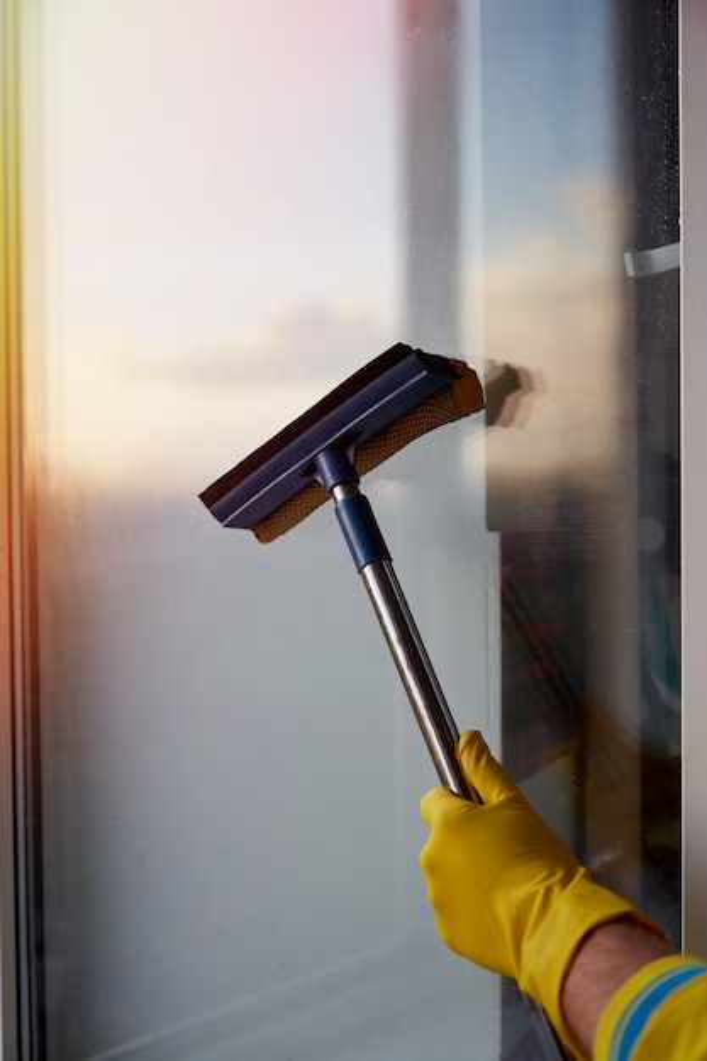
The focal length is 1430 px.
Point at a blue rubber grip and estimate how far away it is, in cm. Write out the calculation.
Pixel: (360, 529)
Opposite edges: (348, 497), (373, 561)
Size in the image = √((373 - 348)² + (561 - 497)²) = 69 px
Physical size ≈ 5.5 cm
Distance = focal length × physical size / size in the image = 1430 × 5.5 / 69 = 114.0 cm
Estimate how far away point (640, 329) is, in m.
1.142
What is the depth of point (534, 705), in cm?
121.9
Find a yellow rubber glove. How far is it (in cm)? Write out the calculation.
Pixel: (509, 883)
Opposite edges: (458, 744), (577, 1049)
Size in the image = √((577 - 458)² + (1049 - 744)²) = 327 px
Physical size ≈ 23.7 cm
Distance = focal length × physical size / size in the image = 1430 × 23.7 / 327 = 103.6 cm
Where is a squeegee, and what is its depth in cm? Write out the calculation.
Pixel: (336, 475)
Opposite edges: (339, 387), (451, 790)
Size in the image = √((451 - 339)² + (790 - 387)²) = 418 px
Physical size ≈ 33.5 cm
Distance = focal length × physical size / size in the image = 1430 × 33.5 / 418 = 114.6 cm
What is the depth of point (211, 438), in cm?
141.0
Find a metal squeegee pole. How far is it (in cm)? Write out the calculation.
Pixel: (406, 651)
Opposite edges: (345, 485), (467, 797)
Size in the image = √((467 - 345)² + (797 - 485)²) = 335 px
Physical size ≈ 25.7 cm
Distance = focal length × physical size / size in the image = 1430 × 25.7 / 335 = 109.7 cm
